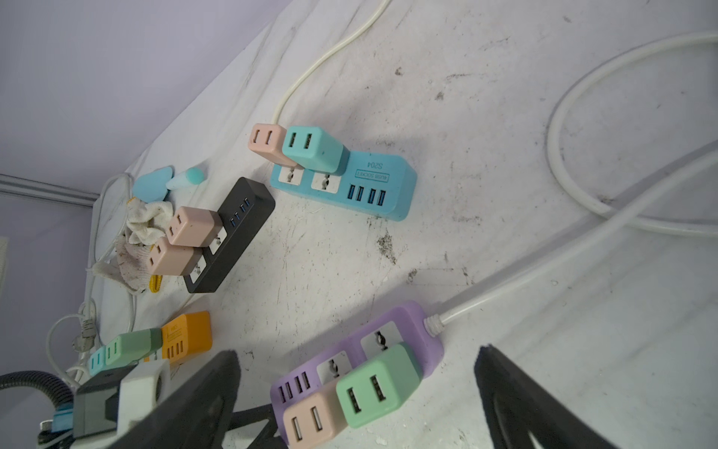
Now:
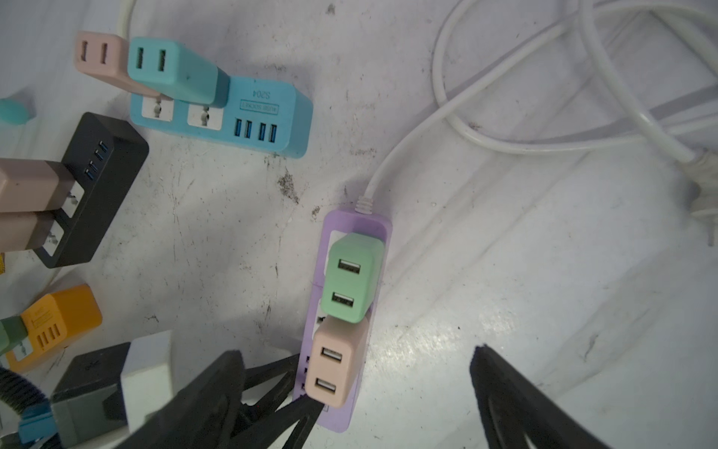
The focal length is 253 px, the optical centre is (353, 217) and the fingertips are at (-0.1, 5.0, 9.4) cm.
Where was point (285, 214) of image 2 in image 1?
[381, 273]
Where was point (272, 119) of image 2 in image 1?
[382, 186]
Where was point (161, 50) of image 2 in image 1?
[308, 134]
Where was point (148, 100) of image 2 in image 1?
[285, 169]
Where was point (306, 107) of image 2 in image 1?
[411, 177]
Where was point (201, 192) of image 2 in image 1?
[308, 244]
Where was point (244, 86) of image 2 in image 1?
[361, 159]
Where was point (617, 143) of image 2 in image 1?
out of view
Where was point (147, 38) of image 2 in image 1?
[300, 126]
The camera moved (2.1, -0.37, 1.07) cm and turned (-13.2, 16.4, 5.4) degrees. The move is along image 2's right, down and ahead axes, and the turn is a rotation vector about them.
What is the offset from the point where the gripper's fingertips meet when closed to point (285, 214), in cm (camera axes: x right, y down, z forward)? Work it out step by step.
Match in image 1: (381, 273)
Lens distortion: small
Without the rotation = (381, 273) rotated by (13.2, -16.4, -5.4) degrees = (310, 214)
Disparity in x = 310 - 285 = 25 px
Pixels from centre = 310 - 353 = -43 px
Depth = (focal length * move right - pixels from centre * move ahead) / disparity = (253 * 2.1 - (-43) * 1.07) / 25 = (531.3 - (-46.01)) / 25 = 577.31 / 25 = 23.1 cm
Right of the camera = (x - centre x) * depth / focal length = (285 - 353) * 23.1 / 253 = -6.2 cm
Down from the camera = (y - centre y) * depth / focal length = (214 - 217) * 23.1 / 253 = -0.3 cm
From the fingertips = (right, down, depth) - fingertips = (-6.2, -0.3, 23.1) - (-0.1, 5.0, 9.4) = (-6.1, -5.3, 13.7) cm
Would closing now pinch that exact spot? no
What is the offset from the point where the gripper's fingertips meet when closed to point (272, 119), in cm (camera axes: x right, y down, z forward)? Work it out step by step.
Match in image 1: (382, 186)
Lens distortion: small
Without the rotation = (382, 186) rotated by (13.2, -16.4, -5.4) degrees = (302, 124)
Disparity in x = 302 - 272 = 30 px
Pixels from centre = 302 - 353 = -51 px
Depth = (focal length * move right - pixels from centre * move ahead) / disparity = (253 * 2.1 - (-51) * 1.07) / 30 = (531.3 - (-54.57)) / 30 = 585.87 / 30 = 19.5 cm
Right of the camera: about -6.3 cm
Down from the camera: about -7.0 cm
From the fingertips = (right, down, depth) - fingertips = (-6.3, -7.0, 19.5) - (-0.1, 5.0, 9.4) = (-6.2, -12.0, 10.1) cm
Would closing now pinch that exact spot? no
